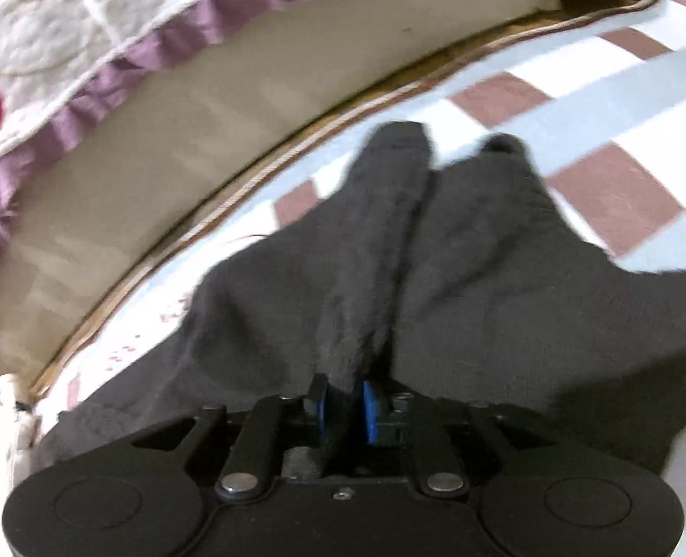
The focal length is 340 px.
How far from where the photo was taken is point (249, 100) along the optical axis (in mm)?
318

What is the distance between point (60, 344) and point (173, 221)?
0.32m

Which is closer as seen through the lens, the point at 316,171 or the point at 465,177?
the point at 465,177

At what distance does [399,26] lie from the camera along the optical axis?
11.60 inches

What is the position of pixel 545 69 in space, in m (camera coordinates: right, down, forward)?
(0.189, -0.201, 0.239)

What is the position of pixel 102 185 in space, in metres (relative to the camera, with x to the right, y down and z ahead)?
(-0.267, -0.111, 0.309)

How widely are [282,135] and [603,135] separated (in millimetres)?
315

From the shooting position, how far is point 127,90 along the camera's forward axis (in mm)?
257

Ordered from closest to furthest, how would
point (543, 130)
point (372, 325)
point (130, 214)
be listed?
1. point (372, 325)
2. point (543, 130)
3. point (130, 214)

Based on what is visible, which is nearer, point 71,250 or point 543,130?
point 543,130

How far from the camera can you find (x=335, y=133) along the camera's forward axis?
0.32 m

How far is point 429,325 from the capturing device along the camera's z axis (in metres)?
0.15

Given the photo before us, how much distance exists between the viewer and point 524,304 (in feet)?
0.46

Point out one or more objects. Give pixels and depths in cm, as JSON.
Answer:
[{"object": "mat", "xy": [616, 185], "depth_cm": 16.7}, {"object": "sweater", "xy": [370, 259], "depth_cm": 16.8}]

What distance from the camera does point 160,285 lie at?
0.36 meters

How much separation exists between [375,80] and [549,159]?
0.22 m

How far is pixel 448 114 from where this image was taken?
26.0 centimetres

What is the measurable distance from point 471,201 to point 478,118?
125mm
